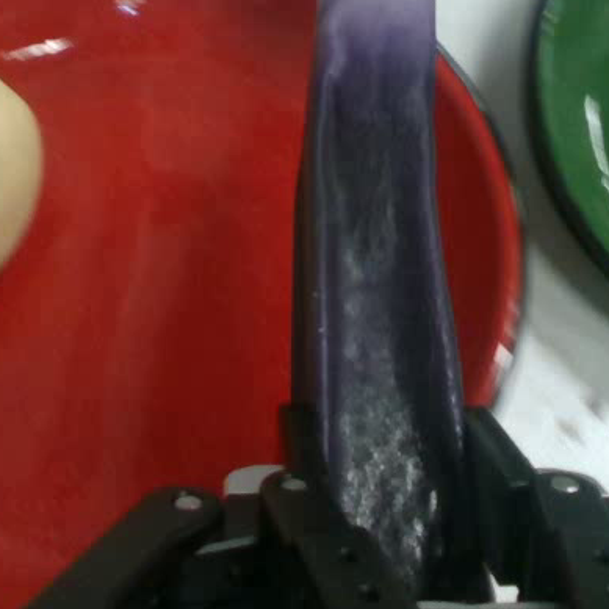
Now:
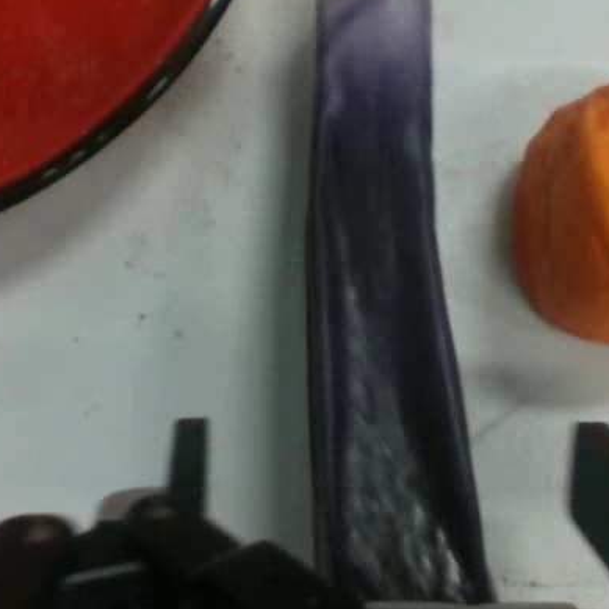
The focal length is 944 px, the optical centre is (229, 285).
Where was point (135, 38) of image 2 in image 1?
hidden
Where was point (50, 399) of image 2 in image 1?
out of view
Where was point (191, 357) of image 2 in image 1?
out of view
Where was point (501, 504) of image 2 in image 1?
out of view
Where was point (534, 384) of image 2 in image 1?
out of view
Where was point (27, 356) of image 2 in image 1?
out of view
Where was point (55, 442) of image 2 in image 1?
out of view
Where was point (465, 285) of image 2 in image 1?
out of view
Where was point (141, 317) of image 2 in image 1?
out of view
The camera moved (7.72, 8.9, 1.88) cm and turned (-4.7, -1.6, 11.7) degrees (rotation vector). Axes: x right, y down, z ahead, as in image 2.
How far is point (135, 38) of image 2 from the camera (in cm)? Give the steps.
In image 1: hidden, so can't triangulate
Estimated depth: about 26.9 cm
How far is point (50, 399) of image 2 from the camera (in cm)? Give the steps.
In image 1: out of view, so can't triangulate
Estimated depth: about 25.0 cm
